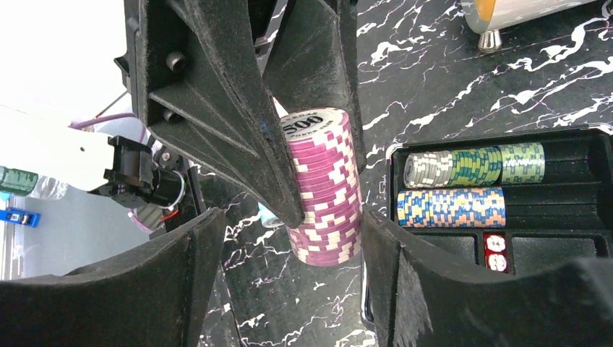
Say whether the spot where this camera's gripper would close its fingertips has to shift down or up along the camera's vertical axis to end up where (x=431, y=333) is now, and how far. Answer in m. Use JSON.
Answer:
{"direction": "down", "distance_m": 0.017}

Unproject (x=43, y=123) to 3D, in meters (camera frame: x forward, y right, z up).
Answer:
(0.346, -0.295, 0.059)

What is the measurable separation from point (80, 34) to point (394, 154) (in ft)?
1.951

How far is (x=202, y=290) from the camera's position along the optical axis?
12.0 centimetres

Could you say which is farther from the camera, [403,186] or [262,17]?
[403,186]

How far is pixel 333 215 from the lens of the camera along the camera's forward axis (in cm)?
13.9

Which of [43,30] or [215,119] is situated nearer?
[215,119]

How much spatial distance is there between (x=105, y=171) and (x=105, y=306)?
0.395 metres

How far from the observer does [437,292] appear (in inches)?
2.56

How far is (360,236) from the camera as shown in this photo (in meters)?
0.148

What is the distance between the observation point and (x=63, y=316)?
52mm

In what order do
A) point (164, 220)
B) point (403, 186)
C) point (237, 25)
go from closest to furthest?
point (237, 25)
point (403, 186)
point (164, 220)

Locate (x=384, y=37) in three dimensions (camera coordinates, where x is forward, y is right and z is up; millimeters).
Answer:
(448, 112, 201)

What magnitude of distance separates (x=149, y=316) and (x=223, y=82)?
0.069 m

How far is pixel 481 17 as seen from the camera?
29.7 centimetres

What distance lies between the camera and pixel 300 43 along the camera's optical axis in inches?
5.77

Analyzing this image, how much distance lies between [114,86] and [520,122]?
74.7 centimetres

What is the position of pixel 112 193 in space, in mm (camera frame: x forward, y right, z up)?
(417, -261, -22)

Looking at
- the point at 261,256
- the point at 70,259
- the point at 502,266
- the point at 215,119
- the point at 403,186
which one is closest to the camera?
the point at 215,119

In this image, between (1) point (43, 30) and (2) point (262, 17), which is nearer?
(2) point (262, 17)

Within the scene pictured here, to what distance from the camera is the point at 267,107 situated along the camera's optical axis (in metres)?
0.110

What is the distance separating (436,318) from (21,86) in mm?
834

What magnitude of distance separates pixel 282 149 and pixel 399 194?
24.6 centimetres

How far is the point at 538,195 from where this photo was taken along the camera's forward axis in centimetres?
30.7

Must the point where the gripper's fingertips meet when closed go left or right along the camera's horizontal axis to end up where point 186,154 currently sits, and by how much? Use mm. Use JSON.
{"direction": "left", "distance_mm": 45}

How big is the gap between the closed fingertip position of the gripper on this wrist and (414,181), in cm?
22.6

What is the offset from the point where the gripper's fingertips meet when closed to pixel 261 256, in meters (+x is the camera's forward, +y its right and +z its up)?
(0.287, -0.056, -0.094)
